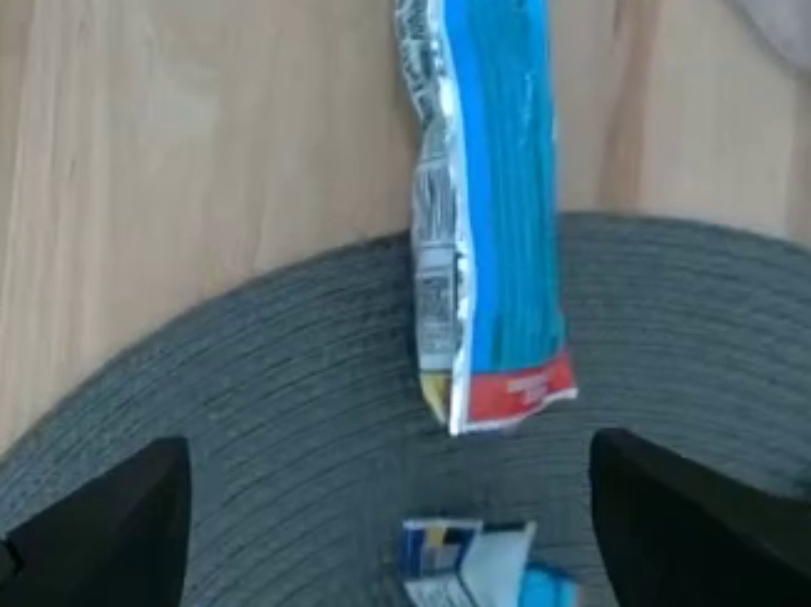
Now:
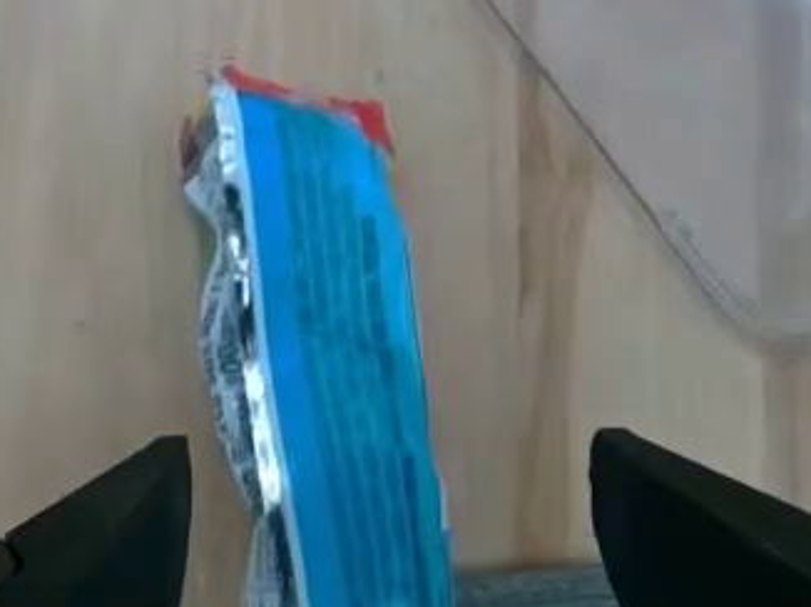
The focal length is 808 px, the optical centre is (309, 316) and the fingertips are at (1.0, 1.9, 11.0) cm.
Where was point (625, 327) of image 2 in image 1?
[692, 51]
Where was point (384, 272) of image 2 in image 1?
out of view
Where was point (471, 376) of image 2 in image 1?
[576, 76]
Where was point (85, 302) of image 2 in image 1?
out of view
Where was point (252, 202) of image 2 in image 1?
out of view
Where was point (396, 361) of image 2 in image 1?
[531, 24]
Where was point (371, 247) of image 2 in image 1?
out of view
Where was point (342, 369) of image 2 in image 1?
[494, 24]
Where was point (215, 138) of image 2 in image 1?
out of view
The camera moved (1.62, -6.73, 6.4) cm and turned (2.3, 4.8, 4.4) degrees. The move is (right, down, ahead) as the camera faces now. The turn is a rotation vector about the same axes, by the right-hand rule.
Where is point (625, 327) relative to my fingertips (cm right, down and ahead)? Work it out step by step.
In image 1: (692, 51)
Lens distortion: small
With the camera's turn undone = (692, 51) rotated by (-2.3, -4.8, -4.4) degrees = (589, 70)
Disparity in y = 70 - 327 = -257 px
Pixels from centre = 70 - 316 = -246 px
Depth = (focal length * move down - pixels from centre * move ahead) / disparity = (808 * (-6.73) - (-246) * 6.4) / (-257) = (-5437.84 - (-1574.4)) / (-257) = -3863.44 / (-257) = 15.0 cm
Right of the camera = (x - centre x) * depth / focal length = (625 - 309) * 15.0 / 808 = 5.9 cm
Down from the camera = (y - centre y) * depth / focal length = (327 - 316) * 15.0 / 808 = 0.2 cm
From the fingertips = (right, down, depth) - fingertips = (5.9, 0.2, 15.0) - (1.0, 1.9, 11.0) = (4.9, -1.7, 4.0) cm
Between the fingers? no
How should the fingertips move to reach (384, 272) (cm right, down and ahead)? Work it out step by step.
In image 1: out of view, so can't triangulate
Depth by eye ≈ 12.2 cm
Right of the camera = (x - centre x) * depth / focal length = (384 - 309) * 12.2 / 808 = 1.1 cm
Down from the camera = (y - centre y) * depth / focal length = (272 - 316) * 12.2 / 808 = -0.7 cm
From the fingertips = (right, down, depth) - fingertips = (1.1, -0.7, 12.2) - (1.0, 1.9, 11.0) = (0.1, -2.6, 1.2) cm
Between the fingers? no
